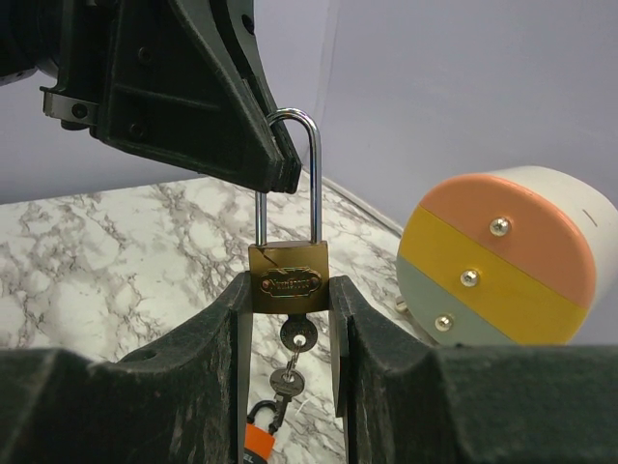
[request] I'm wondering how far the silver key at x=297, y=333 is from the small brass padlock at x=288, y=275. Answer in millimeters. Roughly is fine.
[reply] 25
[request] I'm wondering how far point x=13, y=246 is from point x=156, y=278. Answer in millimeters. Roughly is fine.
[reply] 208
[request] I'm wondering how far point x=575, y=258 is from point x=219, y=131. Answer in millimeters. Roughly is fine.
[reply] 385
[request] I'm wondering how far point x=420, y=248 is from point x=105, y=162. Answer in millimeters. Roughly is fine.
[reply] 585
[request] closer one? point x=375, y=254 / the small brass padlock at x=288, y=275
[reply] small brass padlock at x=288, y=275
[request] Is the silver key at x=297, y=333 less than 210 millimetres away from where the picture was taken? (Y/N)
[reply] Y
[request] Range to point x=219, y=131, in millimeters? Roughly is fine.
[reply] 139
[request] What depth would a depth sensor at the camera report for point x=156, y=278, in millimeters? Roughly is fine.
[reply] 535
